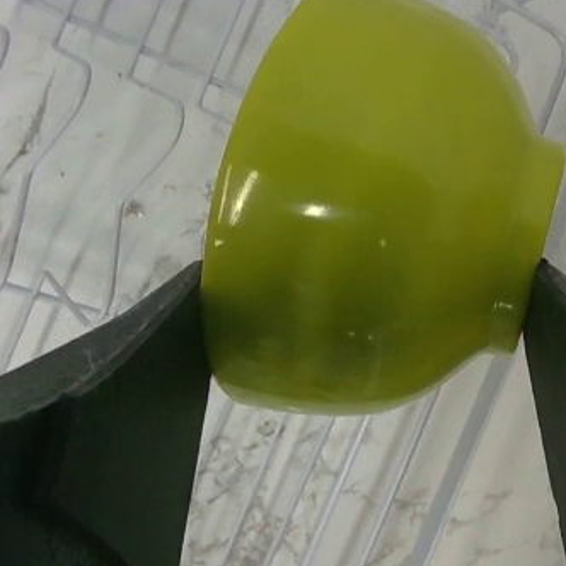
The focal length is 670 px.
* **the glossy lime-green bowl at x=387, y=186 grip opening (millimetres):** 64
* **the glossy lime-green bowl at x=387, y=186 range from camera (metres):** 0.122
